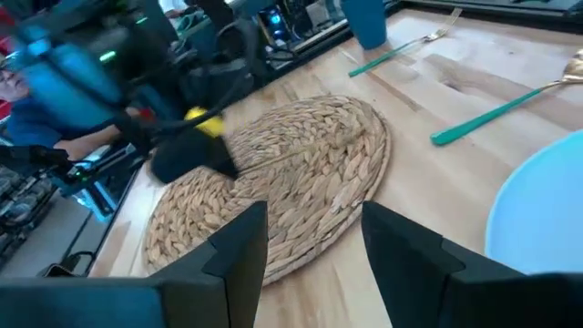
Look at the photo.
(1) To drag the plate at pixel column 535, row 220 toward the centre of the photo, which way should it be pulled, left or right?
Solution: Left
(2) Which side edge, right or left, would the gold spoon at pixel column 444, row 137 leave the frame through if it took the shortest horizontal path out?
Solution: Right
